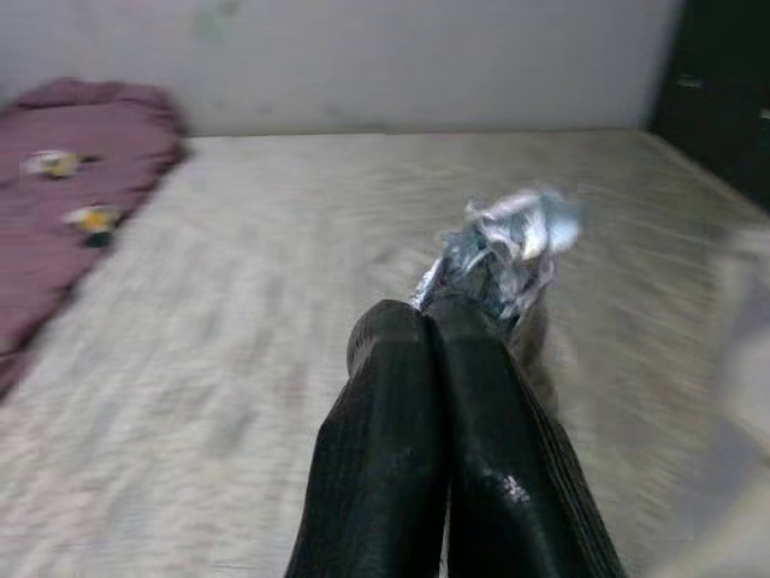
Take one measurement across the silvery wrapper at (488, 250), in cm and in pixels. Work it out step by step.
True span: about 2.5 cm
Edges: (457, 231), (545, 286)
Span in pixels = sqrt((545 - 457)^2 + (286 - 231)^2) = 104 px
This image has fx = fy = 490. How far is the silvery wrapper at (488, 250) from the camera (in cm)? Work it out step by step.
Distance = focal length * true span / span in pixels = 490 * 2.5 / 104 = 11.8 cm
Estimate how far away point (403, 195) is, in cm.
97.6
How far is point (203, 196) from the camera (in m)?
0.985
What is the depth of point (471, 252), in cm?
11.5
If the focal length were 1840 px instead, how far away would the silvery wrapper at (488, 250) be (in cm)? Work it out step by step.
Distance = focal length * true span / span in pixels = 1840 * 2.5 / 104 = 44.2 cm
